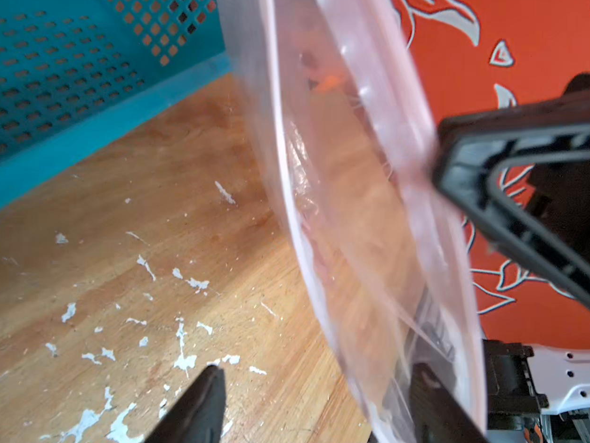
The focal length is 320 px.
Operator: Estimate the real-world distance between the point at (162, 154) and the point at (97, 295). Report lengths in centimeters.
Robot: 12.1 centimeters
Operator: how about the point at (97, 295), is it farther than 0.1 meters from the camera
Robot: yes
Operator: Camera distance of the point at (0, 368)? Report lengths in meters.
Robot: 0.186 meters
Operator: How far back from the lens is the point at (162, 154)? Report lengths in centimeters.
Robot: 28.9 centimeters
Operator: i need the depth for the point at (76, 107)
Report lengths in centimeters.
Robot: 24.8 centimeters
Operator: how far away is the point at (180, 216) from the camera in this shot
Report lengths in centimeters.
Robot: 28.3 centimeters
